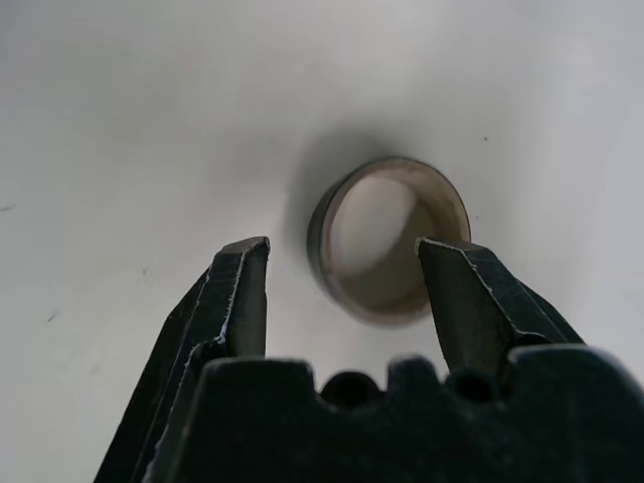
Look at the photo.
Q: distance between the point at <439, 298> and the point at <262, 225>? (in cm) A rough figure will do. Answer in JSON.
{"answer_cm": 6}
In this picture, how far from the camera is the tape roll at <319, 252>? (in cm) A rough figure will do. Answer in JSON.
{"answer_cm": 12}
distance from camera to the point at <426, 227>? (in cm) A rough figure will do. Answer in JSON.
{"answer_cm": 14}
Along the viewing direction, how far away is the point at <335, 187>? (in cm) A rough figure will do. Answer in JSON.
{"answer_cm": 13}
